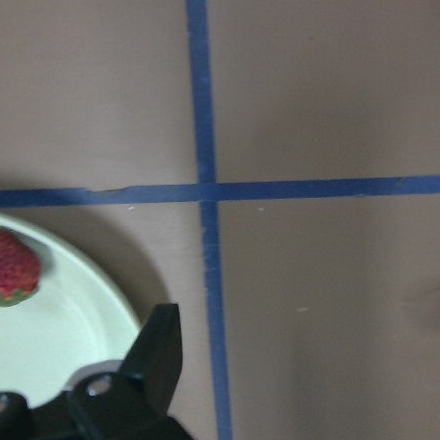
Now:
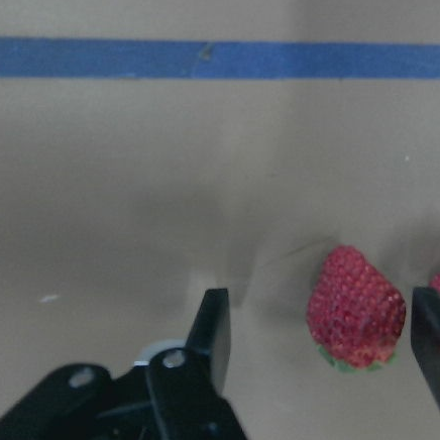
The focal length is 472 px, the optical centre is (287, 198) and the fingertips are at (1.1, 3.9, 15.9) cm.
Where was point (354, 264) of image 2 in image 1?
out of view
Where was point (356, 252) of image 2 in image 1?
out of view
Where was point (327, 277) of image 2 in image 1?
out of view
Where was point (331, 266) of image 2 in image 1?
out of view
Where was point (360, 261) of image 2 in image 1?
out of view
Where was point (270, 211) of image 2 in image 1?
[428, 263]
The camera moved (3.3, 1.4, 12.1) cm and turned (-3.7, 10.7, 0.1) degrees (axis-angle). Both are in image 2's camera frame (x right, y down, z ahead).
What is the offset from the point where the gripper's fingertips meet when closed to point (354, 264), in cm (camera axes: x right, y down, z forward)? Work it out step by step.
Same point in image 1: out of view, so can't triangulate
Depth ~ 14.8 cm
Right of the camera = (x - centre x) * depth / focal length = (354 - 287) * 14.8 / 472 = 2.1 cm
Down from the camera = (y - centre y) * depth / focal length = (264 - 198) * 14.8 / 472 = 2.1 cm
From the fingertips = (right, down, depth) - fingertips = (2.1, 2.1, 14.8) - (1.1, 3.9, 15.9) = (1.0, -1.8, -1.1) cm
Would the fingertips close on that exact spot? no
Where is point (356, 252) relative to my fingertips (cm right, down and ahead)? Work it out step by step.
Same point in image 1: out of view, so can't triangulate
Depth ~ 15.2 cm
Right of the camera = (x - centre x) * depth / focal length = (356 - 287) * 15.2 / 472 = 2.2 cm
Down from the camera = (y - centre y) * depth / focal length = (252 - 198) * 15.2 / 472 = 1.7 cm
From the fingertips = (right, down, depth) - fingertips = (2.2, 1.7, 15.2) - (1.1, 3.9, 15.9) = (1.1, -2.2, -0.7) cm
Would the fingertips close on that exact spot? no
